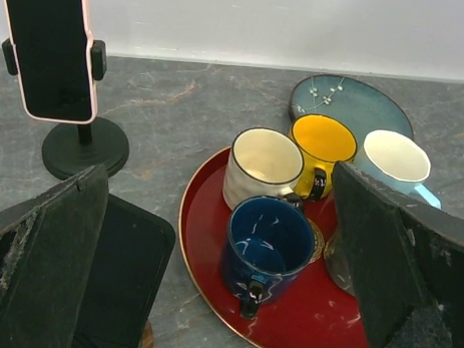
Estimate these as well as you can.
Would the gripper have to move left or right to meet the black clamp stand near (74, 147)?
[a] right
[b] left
b
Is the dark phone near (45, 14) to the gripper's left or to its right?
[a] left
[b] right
a
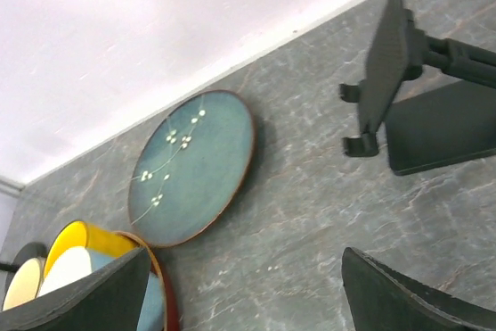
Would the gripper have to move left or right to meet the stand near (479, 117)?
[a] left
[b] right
b
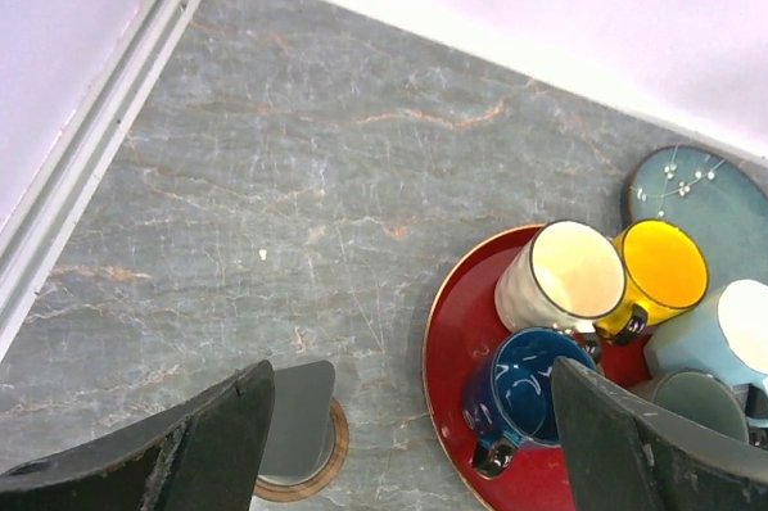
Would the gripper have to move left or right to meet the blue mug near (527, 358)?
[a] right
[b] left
a
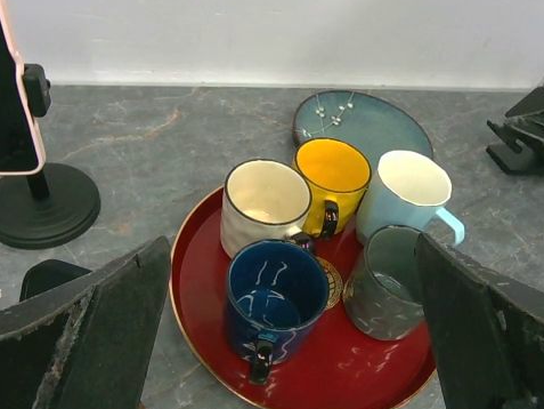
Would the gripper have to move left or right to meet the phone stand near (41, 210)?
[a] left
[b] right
a
